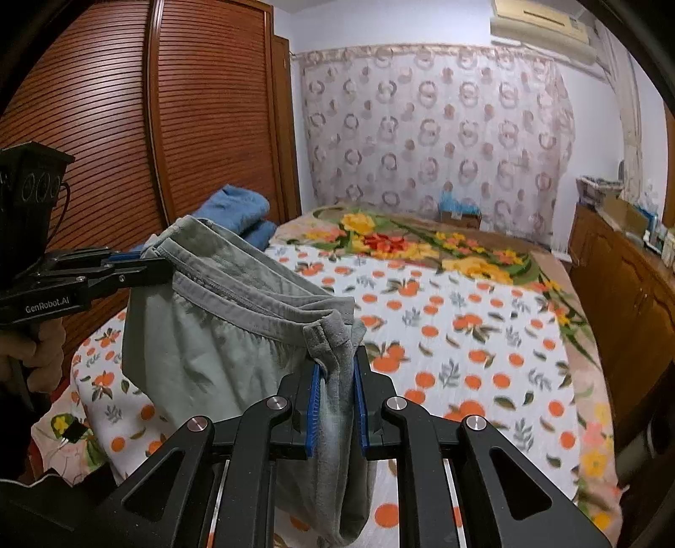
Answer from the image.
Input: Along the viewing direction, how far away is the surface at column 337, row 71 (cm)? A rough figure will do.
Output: Roughly 167 centimeters
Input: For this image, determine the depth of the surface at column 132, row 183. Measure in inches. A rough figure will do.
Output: Roughly 27 inches
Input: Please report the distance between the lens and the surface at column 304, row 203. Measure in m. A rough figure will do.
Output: Roughly 2.51 meters
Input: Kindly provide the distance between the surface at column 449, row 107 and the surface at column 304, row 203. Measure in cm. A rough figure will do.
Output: Roughly 161 centimeters
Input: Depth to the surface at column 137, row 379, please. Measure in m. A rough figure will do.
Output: Roughly 0.16 meters
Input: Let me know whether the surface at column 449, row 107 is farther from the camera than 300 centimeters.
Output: No
